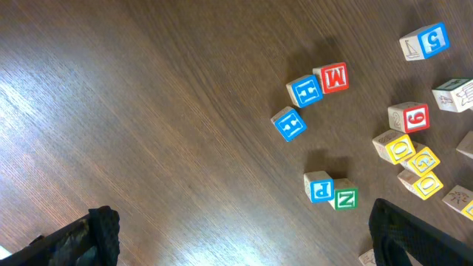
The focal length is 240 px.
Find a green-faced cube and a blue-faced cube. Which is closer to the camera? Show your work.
Green-faced cube: pixel (344, 202), depth: about 31.4 cm
Blue-faced cube: pixel (304, 89), depth: about 28.0 cm
Compare the depths: 28.0 < 31.4
Closer to the camera: blue-faced cube
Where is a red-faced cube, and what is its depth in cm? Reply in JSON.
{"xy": [409, 121], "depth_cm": 28.9}
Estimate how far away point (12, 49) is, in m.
0.298
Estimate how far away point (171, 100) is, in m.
0.313
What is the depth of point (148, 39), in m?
0.295
